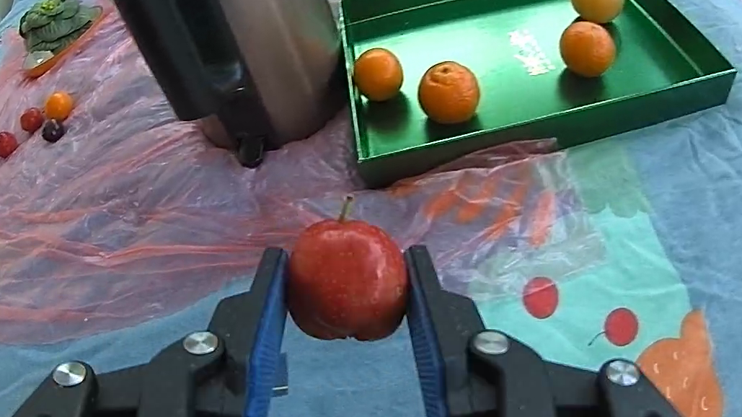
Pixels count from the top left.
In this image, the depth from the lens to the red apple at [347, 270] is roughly 10.3cm.
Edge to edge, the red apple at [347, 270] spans 3.0cm.
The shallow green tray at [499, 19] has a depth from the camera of 39.0cm.
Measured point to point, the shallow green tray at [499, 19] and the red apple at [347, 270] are 35.4cm apart.
